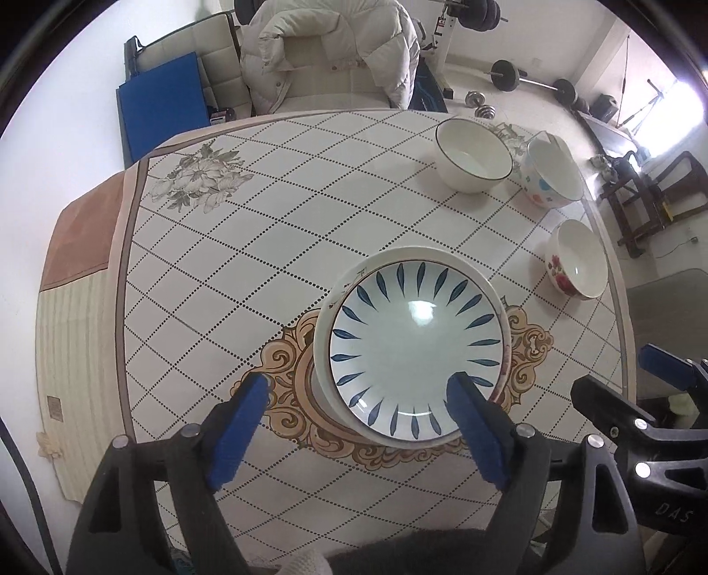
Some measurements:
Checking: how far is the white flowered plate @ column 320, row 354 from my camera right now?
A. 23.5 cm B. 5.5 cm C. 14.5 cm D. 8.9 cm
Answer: A
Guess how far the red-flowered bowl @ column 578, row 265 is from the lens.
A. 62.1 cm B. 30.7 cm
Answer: B
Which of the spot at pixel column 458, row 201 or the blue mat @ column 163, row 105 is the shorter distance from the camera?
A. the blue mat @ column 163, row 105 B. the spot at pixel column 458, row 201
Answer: B
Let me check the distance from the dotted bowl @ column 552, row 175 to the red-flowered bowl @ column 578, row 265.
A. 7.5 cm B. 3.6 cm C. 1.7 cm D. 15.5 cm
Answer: D
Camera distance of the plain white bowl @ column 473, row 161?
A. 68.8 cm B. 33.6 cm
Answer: B
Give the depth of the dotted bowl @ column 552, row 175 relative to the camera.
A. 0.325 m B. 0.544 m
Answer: A
